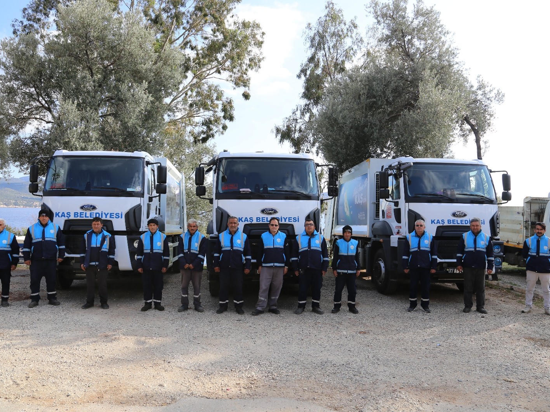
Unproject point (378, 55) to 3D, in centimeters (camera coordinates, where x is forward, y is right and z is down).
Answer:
(1955, 441, -640)

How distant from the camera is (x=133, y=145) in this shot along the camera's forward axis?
59.8 feet

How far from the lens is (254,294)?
1009 centimetres

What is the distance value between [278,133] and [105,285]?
814 inches

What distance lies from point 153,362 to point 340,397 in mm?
2265

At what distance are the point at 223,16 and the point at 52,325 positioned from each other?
2226 cm

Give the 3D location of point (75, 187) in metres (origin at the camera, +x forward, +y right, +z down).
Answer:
(8.86, -3.89, -0.36)

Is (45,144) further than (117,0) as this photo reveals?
No

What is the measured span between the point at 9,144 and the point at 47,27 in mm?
9066

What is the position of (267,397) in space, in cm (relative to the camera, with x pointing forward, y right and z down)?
(442, -7, 186)

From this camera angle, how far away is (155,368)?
204 inches

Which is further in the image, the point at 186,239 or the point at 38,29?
the point at 38,29

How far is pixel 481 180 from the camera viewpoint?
9.42 meters

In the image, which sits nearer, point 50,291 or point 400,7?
point 50,291

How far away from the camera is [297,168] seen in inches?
349

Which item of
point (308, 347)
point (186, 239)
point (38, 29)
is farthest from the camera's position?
point (38, 29)

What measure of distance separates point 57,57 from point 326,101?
10.7 metres

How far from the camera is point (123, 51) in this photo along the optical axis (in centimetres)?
1843

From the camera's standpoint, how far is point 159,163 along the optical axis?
31.3ft

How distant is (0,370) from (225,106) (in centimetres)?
2302

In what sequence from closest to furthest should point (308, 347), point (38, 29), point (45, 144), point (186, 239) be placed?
point (308, 347) < point (186, 239) < point (45, 144) < point (38, 29)

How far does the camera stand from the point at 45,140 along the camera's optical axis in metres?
17.3

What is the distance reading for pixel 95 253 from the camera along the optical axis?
27.0 feet
